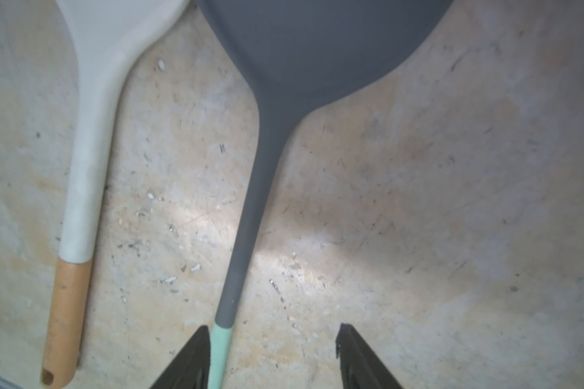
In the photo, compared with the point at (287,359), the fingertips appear higher.
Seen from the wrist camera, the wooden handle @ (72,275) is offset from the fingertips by 0.13 m left.
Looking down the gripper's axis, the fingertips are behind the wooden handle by 0.04 m.
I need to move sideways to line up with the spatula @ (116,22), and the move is 0.08 m left.
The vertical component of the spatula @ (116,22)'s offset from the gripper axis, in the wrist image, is 0.11 m up.
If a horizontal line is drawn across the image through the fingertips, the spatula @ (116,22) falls above it.
